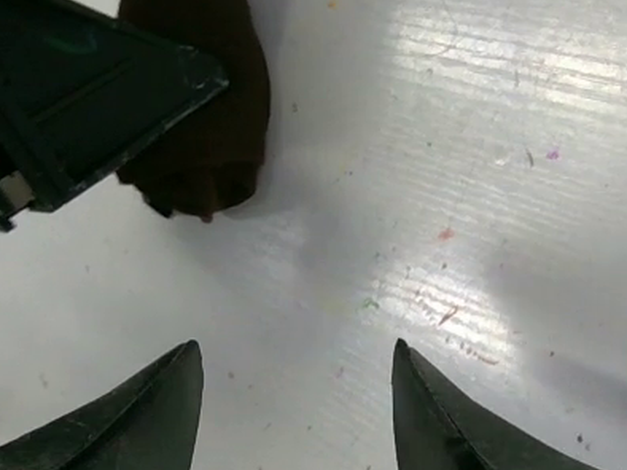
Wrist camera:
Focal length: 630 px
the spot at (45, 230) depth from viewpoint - 346mm
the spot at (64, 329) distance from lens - 342mm
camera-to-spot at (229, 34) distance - 233mm
